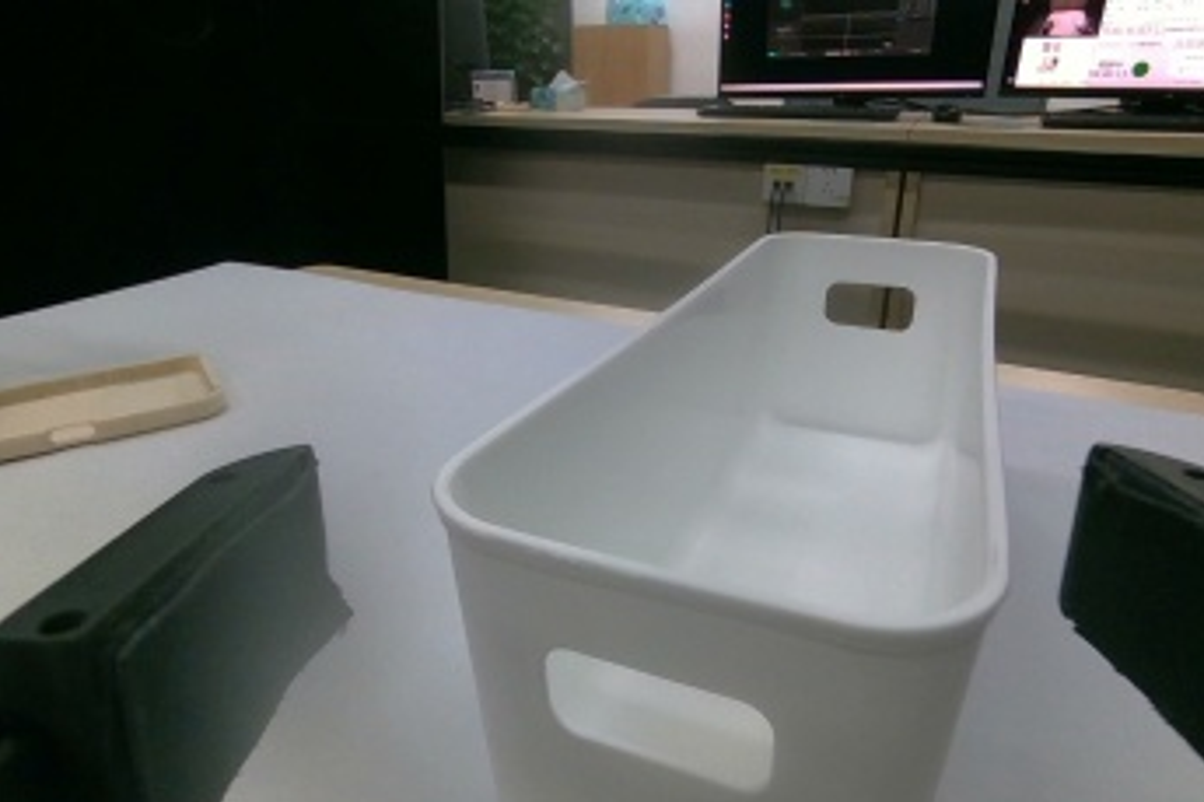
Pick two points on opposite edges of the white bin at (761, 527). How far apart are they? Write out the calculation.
True size ≈ 9.2 cm
Edges: (449, 537), (1006, 537)
Size in the image = 1006 - 449 = 557 px
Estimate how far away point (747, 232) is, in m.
1.586
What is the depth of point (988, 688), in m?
0.227
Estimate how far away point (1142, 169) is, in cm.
97.2
